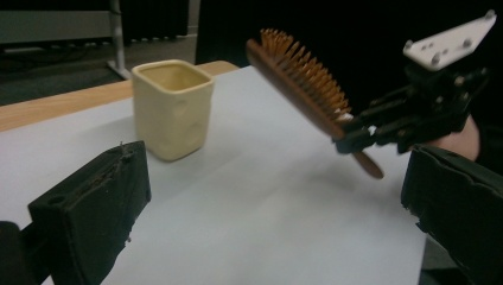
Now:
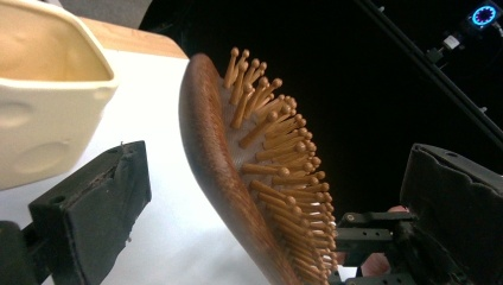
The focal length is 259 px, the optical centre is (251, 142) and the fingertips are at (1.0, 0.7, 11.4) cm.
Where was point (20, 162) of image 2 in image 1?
[186, 137]
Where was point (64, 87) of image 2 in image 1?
[194, 88]
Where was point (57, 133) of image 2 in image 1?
[196, 116]
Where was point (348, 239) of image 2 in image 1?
[373, 113]
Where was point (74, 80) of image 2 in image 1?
[196, 85]
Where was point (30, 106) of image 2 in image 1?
[185, 101]
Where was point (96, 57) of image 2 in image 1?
[198, 74]
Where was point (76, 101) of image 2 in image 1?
[200, 95]
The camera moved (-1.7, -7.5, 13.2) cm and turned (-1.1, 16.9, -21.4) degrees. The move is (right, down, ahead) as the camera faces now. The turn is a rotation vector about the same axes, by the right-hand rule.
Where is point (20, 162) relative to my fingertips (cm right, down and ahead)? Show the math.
In image 1: (186, 137)
Lens distortion: small
Corrected for the turn = (186, 137) rotated by (1.1, -16.9, 21.4) degrees = (106, 89)
Parallax in x = 106 − 20 = 86 px
Pixels from centre = 106 − 251 = -145 px
Depth = (focal length × move right − pixels from centre × move ahead) / parallax = (259 × (-1.7) − (-145) × 13.2) / 86 = (-440.3 − (-1914)) / 86 = 1473.7 / 86 = 17.1 cm
Right of the camera ≈ -15.5 cm
Down from the camera ≈ 1.3 cm
From the fingertips = (right, down, depth) − fingertips = (-15.5, 1.3, 17.1) − (1.0, 0.7, 11.4) = (-16.5, 0.6, 5.7) cm
If I closed now, would that point be between the fingertips? no
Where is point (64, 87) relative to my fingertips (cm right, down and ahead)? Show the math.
In image 1: (194, 88)
Lens distortion: small
Corrected for the turn = (194, 88) rotated by (1.1, -16.9, 21.4) degrees = (136, 43)
Parallax in x = 136 − 64 = 72 px
Pixels from centre = 136 − 251 = -115 px
Depth = (focal length × move right − pixels from centre × move ahead) / parallax = (259 × (-1.7) − (-115) × 13.2) / 72 = (-440.3 − (-1518)) / 72 = 1077.7 / 72 = 15.0 cm
Right of the camera ≈ -11.0 cm
Down from the camera ≈ -3.3 cm
From the fingertips = (right, down, depth) − fingertips = (-11.0, -3.3, 15.0) − (1.0, 0.7, 11.4) = (-12.0, -4.0, 3.6) cm
If I closed now, would that point be between the fingertips? no
